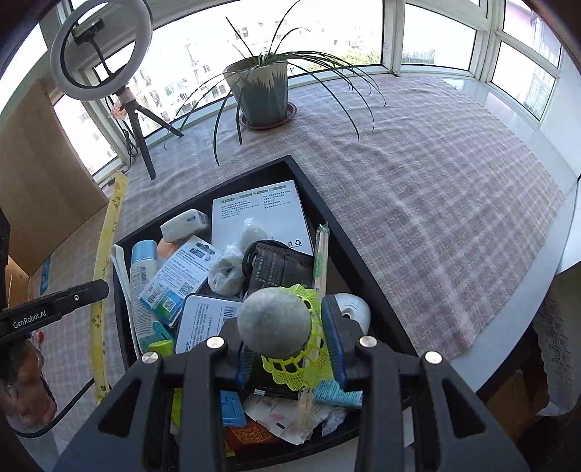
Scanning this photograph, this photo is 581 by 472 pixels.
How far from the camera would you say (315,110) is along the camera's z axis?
440 millimetres

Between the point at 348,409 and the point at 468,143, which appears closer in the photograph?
the point at 348,409

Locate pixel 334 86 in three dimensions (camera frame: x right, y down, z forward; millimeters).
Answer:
(121, -433, 502)

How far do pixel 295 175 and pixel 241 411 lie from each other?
0.274m

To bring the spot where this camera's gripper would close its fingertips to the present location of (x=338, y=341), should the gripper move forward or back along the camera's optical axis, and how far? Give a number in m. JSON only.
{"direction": "back", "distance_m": 0.050}

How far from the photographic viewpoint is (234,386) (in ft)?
0.204

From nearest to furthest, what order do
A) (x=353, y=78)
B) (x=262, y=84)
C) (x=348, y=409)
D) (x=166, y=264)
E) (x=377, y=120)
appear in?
(x=348, y=409), (x=166, y=264), (x=262, y=84), (x=377, y=120), (x=353, y=78)

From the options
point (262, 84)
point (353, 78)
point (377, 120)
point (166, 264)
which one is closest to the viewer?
point (166, 264)

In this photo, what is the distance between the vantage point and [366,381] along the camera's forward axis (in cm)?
6.2

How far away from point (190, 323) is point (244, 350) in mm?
129

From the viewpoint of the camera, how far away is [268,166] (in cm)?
29.8

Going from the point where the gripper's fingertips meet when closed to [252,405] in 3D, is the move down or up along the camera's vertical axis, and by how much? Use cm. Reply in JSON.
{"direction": "down", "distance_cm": 10.7}

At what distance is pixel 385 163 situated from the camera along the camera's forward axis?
0.338m

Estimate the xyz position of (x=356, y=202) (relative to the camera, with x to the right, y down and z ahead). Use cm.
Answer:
(9.4, -5.7, 30.8)

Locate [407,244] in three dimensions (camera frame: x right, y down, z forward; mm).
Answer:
(154, 3, 267)

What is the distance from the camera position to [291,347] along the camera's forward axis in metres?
0.072

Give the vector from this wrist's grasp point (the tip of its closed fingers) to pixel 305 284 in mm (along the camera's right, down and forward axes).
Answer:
(12, 3, 79)

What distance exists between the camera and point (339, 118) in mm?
414

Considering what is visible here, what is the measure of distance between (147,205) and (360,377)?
443 millimetres

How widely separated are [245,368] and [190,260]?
0.186 metres

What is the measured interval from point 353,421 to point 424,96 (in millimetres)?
751

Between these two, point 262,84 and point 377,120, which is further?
point 377,120

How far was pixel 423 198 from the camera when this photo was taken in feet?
0.973

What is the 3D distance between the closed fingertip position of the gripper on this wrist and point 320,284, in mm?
82

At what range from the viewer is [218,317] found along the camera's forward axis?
0.183 metres

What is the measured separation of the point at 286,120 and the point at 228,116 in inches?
6.59
